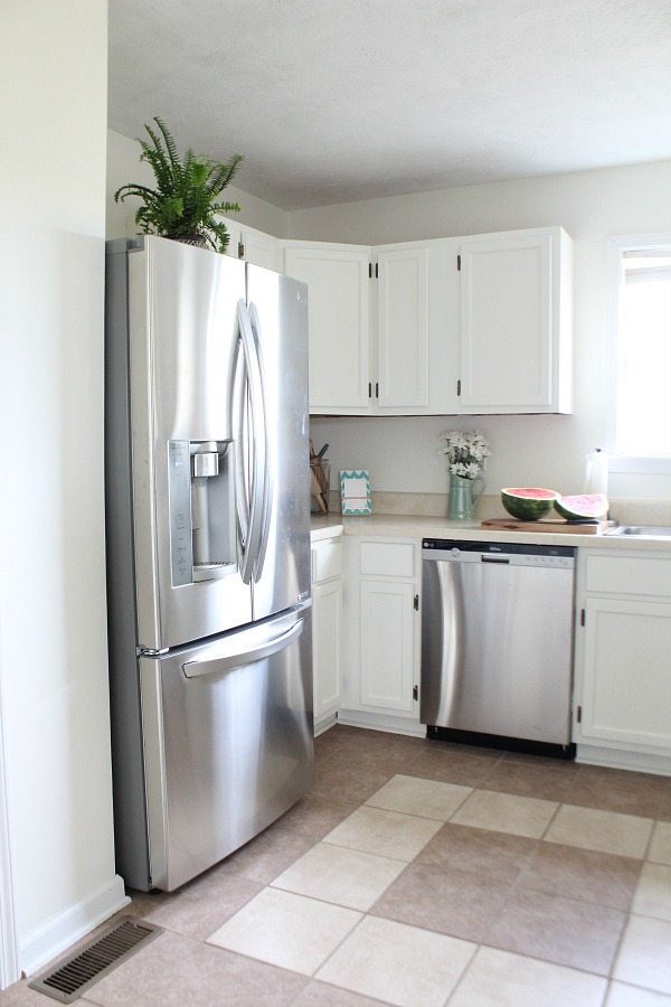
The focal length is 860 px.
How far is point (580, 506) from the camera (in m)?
3.52
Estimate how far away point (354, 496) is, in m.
4.17
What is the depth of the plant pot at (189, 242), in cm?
253.7
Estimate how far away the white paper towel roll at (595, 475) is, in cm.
378.5
